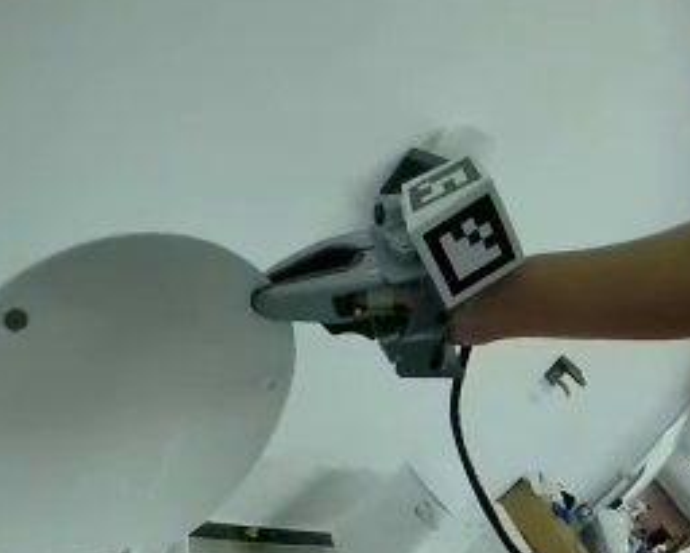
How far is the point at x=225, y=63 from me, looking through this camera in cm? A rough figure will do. The point at x=225, y=63 sits 55cm from the camera.
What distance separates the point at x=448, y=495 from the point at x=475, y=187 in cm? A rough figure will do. The segment joining the point at x=448, y=495 and the point at x=475, y=187 has a length of 94cm.
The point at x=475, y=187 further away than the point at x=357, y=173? No.
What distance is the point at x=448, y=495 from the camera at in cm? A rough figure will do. From the viewpoint of this photo, the point at x=448, y=495 is 99cm away.
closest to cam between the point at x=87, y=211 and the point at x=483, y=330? Of the point at x=87, y=211 and the point at x=483, y=330, the lower depth value goes to the point at x=483, y=330.
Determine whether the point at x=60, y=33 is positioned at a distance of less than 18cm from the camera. No.
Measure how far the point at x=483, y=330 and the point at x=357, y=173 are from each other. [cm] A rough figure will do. The distance of the point at x=483, y=330 from the point at x=357, y=173 is about 50cm.
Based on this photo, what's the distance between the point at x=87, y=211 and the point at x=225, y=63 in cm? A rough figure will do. From the point at x=87, y=211 to the point at x=225, y=63 it is 29cm.
